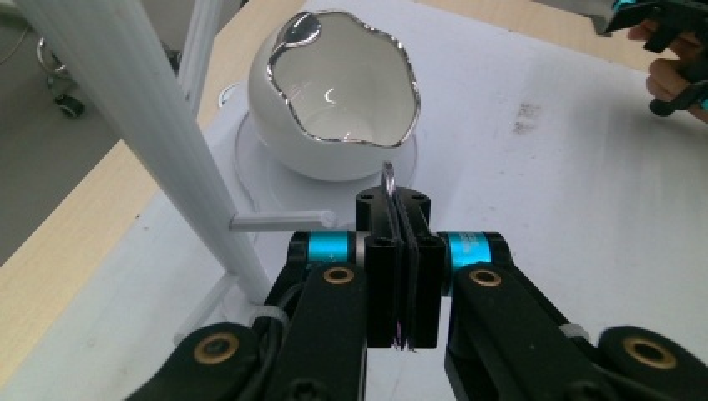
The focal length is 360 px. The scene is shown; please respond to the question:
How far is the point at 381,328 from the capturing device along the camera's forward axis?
8.4 cm

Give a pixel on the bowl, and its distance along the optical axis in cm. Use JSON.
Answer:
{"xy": [343, 92], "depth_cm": 32.7}

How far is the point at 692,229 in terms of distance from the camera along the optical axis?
33.6cm

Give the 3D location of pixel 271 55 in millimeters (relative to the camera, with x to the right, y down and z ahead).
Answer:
(-53, -94, 236)

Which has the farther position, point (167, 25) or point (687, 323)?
point (167, 25)

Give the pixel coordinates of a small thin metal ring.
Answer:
(388, 177)

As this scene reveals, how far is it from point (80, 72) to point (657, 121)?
521 millimetres

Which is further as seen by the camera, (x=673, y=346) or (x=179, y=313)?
(x=179, y=313)

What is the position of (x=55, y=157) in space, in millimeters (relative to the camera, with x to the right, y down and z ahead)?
(-873, -122, 1055)

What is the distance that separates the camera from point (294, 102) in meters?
0.306

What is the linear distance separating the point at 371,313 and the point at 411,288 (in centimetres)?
1.1

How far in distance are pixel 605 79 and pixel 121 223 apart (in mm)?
543

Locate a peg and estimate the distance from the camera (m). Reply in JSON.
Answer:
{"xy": [279, 221], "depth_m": 0.125}

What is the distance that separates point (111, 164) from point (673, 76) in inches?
21.64

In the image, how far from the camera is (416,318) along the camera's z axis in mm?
84

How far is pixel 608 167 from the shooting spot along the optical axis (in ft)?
1.192

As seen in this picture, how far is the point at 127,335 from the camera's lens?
0.251 metres

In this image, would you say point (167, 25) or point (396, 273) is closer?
point (396, 273)

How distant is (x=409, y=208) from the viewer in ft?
0.347

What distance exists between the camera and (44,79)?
3.891ft
